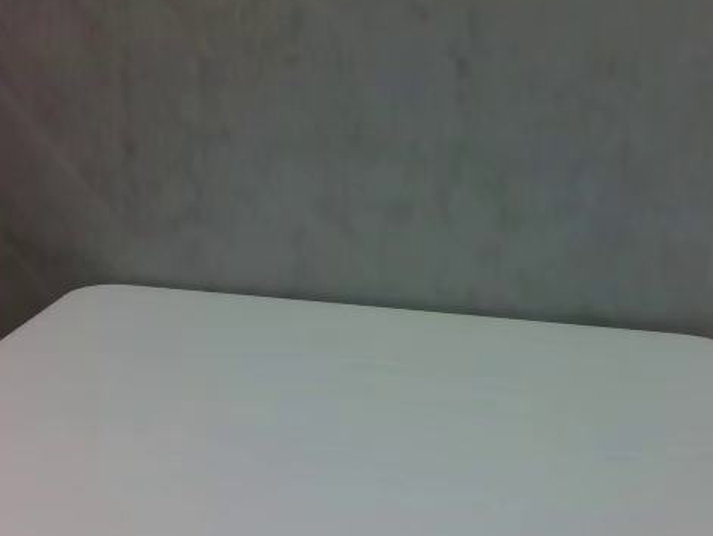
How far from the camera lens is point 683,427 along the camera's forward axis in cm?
43.1

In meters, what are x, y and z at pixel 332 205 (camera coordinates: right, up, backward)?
(-0.015, 0.038, -0.561)

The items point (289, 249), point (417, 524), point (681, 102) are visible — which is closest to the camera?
point (417, 524)

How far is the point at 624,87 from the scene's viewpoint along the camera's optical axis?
0.513 metres

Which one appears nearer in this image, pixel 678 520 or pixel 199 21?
pixel 678 520

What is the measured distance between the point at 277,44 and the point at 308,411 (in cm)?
21.6

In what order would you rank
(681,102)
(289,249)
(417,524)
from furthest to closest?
(289,249)
(681,102)
(417,524)

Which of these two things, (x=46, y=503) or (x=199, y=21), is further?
(x=199, y=21)

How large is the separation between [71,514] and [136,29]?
0.297 metres

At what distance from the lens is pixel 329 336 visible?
20.58 inches

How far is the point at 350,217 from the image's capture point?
563 millimetres

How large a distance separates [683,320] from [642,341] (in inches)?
1.77

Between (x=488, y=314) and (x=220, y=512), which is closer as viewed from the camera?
(x=220, y=512)

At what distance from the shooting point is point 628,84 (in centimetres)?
51.3

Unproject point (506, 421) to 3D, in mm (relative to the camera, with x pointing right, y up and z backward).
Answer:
(70, -72, -429)

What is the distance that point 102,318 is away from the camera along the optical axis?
1.769ft

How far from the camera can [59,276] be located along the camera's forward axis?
1.975 ft

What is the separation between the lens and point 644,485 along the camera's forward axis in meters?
0.380

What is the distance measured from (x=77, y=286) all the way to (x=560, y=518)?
370 millimetres

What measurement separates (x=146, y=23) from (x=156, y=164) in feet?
0.269

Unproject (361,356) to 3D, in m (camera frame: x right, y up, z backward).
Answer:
(0.002, -0.048, -0.498)

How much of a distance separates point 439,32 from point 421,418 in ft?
0.712

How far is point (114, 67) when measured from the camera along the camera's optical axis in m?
0.543
